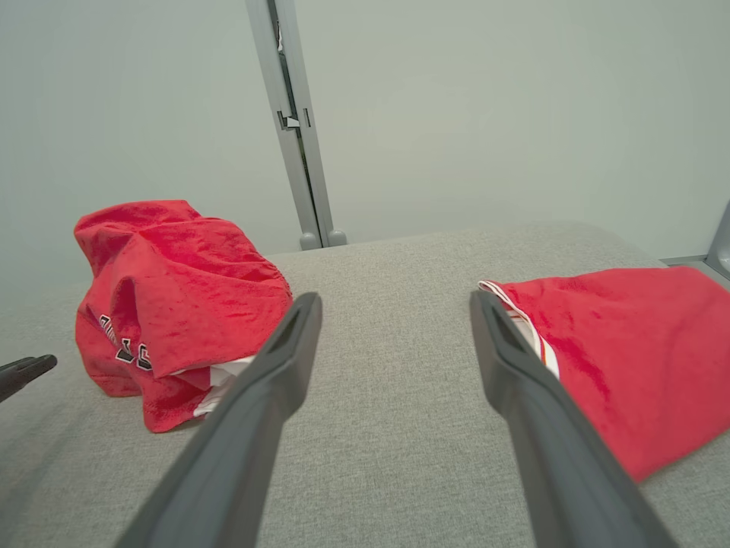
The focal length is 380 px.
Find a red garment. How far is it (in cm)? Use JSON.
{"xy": [187, 301], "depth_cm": 26.6}
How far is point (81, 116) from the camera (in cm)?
69.8
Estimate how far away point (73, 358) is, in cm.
35.6
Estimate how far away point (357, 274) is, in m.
0.44
